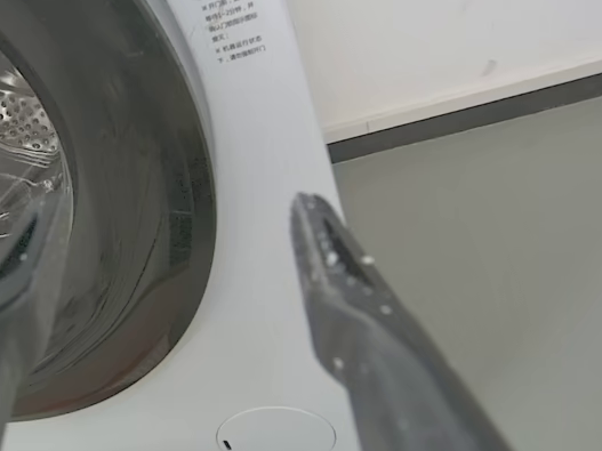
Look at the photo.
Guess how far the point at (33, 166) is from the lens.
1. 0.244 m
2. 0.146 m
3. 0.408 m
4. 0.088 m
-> 3
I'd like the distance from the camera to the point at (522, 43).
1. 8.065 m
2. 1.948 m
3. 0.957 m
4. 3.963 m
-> 3
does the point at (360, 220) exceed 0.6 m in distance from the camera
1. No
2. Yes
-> 2
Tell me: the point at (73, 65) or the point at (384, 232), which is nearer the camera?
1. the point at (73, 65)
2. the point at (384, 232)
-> 1
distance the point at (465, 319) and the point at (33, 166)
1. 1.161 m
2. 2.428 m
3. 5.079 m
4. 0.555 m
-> 4
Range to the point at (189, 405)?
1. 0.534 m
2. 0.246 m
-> 1
